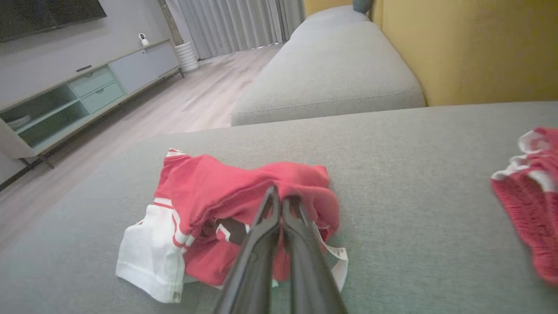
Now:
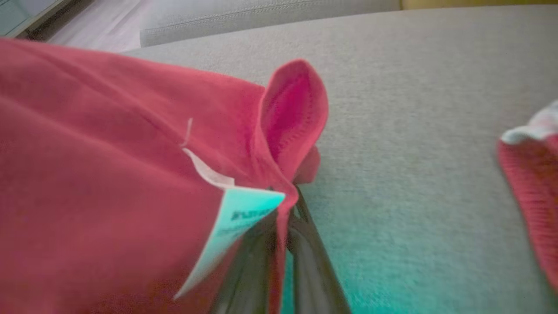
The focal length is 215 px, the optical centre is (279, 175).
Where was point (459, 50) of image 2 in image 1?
[467, 133]
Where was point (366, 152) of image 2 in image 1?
[417, 186]
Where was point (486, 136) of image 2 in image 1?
[486, 178]
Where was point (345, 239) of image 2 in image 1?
[411, 226]
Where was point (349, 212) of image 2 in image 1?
[412, 213]
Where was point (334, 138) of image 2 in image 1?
[396, 178]
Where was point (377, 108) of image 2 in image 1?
[420, 164]
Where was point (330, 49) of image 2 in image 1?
[384, 131]
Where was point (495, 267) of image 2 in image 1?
[496, 239]
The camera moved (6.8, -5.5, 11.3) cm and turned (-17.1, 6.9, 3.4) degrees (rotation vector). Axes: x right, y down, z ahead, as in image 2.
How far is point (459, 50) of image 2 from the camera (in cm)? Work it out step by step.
In image 1: (467, 133)
Lens distortion: too large to triangulate
Estimated depth ≈ 16.9 cm
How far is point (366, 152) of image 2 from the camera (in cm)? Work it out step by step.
In image 1: (417, 186)
Lens distortion: small
Corrected for the turn = (417, 186) rotated by (17.1, -6.9, -3.4) degrees = (385, 115)
Shift in y = 115 - 152 = -37 px
Pixels from centre = 115 - 175 = -60 px
Depth = (focal length * move down - pixels from centre * move ahead) / shift = (215 * (-5.5) - (-60) * 11.3) / (-37) = (-1182.5 - (-678)) / (-37) = -504.5 / (-37) = 13.6 cm
